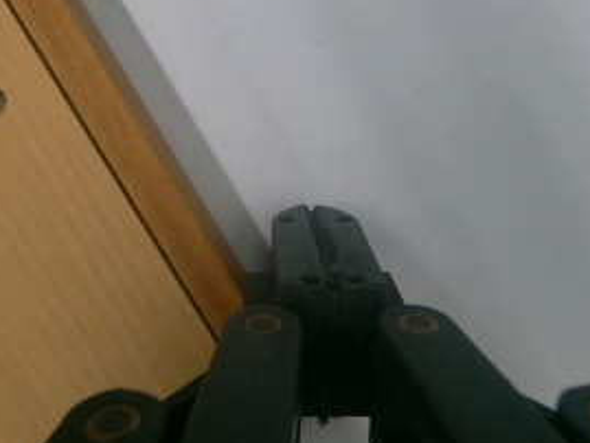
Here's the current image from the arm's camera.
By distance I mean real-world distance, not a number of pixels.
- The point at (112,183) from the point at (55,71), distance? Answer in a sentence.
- Between the point at (112,183) and the point at (55,71), the distance is 2.4 cm.
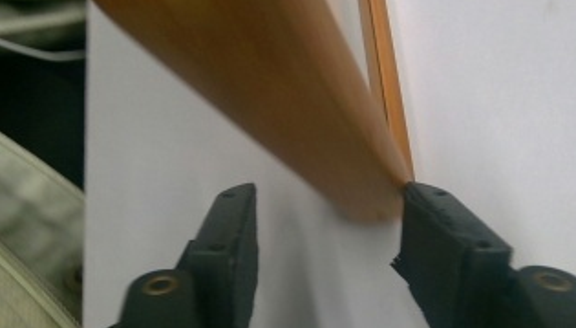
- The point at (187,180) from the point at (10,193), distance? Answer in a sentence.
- Between the point at (187,180) and the point at (10,193), the distance is 8.3 cm.
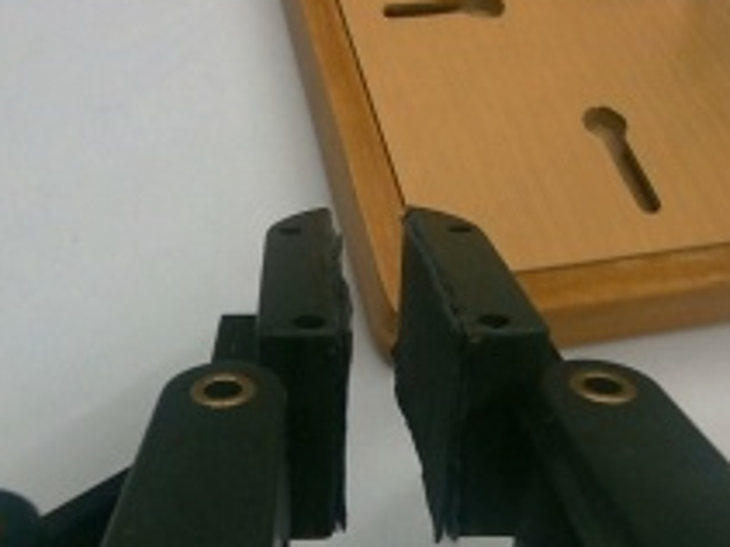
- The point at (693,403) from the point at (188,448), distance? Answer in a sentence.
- Between the point at (693,403) and the point at (188,448), the distance is 12.4 cm.
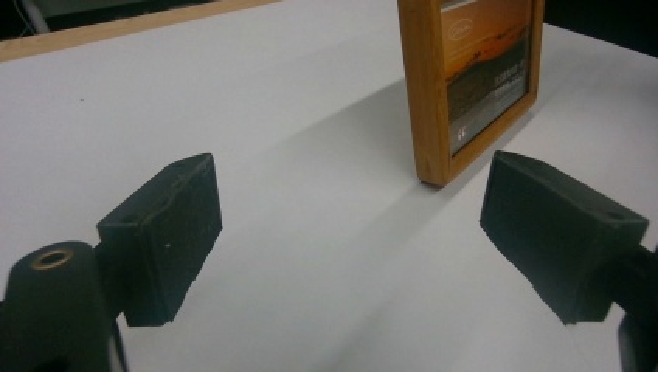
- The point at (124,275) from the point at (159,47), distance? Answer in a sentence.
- Between the point at (124,275) and the point at (159,47), the distance is 34.0 cm.
